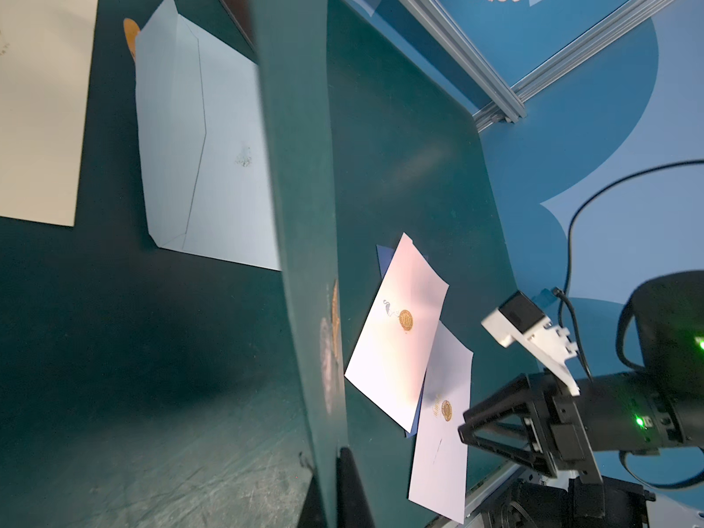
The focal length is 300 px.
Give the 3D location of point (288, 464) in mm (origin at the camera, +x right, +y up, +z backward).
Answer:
(-51, -151, -224)

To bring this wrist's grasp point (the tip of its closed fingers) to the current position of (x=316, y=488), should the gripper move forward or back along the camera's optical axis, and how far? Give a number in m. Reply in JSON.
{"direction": "back", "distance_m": 0.020}

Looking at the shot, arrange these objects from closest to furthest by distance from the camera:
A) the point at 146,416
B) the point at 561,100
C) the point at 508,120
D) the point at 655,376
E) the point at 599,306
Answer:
1. the point at 146,416
2. the point at 655,376
3. the point at 599,306
4. the point at 561,100
5. the point at 508,120

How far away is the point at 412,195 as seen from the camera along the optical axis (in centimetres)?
46.6

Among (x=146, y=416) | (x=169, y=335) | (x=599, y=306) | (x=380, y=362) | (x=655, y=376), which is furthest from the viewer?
(x=599, y=306)

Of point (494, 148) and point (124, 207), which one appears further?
point (494, 148)

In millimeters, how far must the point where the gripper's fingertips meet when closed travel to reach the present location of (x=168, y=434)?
150

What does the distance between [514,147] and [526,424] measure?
65.0 cm

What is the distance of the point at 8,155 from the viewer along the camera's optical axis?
0.539ft

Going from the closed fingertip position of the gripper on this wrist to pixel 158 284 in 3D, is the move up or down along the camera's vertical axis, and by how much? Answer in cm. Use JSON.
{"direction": "up", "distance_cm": 4.4}

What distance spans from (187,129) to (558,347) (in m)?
0.37

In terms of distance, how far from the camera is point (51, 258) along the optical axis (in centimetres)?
16.4

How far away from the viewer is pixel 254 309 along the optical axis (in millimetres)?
241

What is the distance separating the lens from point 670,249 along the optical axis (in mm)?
560

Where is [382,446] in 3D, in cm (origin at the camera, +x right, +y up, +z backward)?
(3.0, -17.5, -29.3)

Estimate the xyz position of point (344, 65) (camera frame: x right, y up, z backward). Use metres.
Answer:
(-0.013, 0.254, -0.429)

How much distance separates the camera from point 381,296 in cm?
35.3

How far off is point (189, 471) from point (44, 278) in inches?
5.52

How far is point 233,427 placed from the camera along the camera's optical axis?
0.671 ft

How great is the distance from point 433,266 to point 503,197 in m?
0.40

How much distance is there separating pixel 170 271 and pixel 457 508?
39.8 centimetres

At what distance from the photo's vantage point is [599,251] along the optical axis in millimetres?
622

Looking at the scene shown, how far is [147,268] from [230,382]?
0.10 m

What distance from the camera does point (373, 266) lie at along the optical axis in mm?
357

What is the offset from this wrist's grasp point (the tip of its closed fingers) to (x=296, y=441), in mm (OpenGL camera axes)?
(-41, -81, -143)

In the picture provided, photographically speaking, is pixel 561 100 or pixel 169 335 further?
pixel 561 100

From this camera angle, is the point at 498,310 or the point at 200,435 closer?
the point at 200,435
